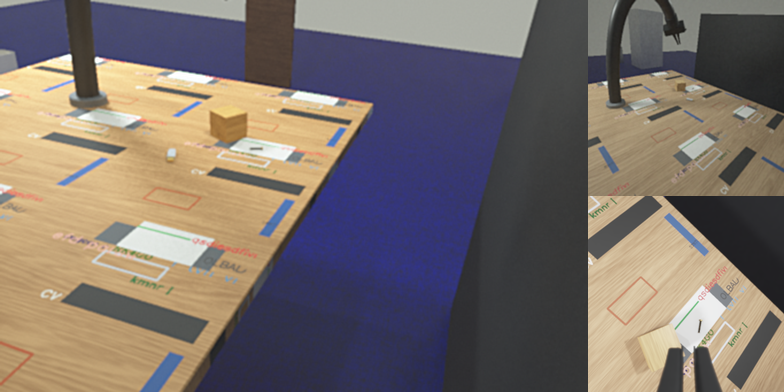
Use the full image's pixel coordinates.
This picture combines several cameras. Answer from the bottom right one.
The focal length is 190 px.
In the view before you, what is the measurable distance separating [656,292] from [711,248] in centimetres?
16.7

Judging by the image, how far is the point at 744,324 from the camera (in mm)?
435

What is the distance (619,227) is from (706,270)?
0.20 m

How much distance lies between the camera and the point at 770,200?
2.131ft

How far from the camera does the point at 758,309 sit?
453 mm

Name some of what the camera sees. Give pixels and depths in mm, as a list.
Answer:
- bolt [700, 325]: 401 mm
- cube [658, 345]: 317 mm

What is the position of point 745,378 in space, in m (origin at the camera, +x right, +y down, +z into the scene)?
(0.125, 0.179, 0.408)

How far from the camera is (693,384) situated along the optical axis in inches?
14.82

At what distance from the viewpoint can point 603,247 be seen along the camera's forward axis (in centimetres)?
38.4

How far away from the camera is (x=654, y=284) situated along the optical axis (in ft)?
1.30

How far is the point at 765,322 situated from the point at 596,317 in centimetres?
36.3

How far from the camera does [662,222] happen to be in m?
0.43

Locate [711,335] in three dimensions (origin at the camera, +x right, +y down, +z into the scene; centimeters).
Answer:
(5.4, 8.6, 40.8)

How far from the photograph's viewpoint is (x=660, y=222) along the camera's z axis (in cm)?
42.9

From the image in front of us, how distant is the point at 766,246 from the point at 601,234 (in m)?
0.65
